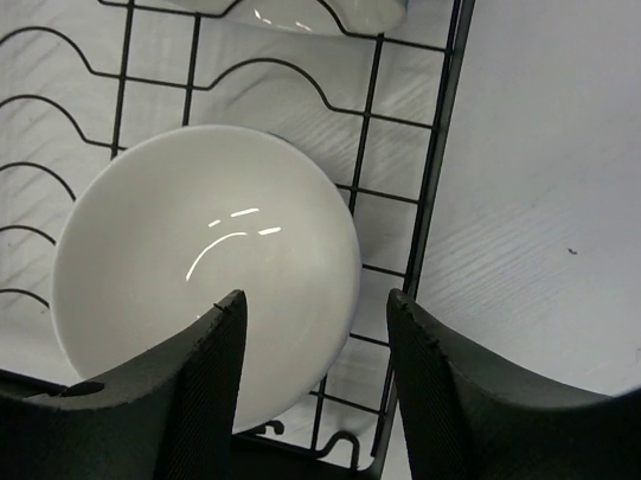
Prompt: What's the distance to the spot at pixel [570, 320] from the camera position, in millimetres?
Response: 232 millimetres

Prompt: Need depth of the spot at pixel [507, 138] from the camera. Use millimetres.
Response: 230 millimetres

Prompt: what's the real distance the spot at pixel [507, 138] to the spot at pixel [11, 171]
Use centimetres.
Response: 27.7 centimetres

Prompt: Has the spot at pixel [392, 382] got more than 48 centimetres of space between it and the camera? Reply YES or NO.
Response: NO

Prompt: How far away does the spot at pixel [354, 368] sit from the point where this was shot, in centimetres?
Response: 25.2 centimetres

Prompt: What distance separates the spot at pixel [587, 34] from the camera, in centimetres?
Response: 21.9 centimetres

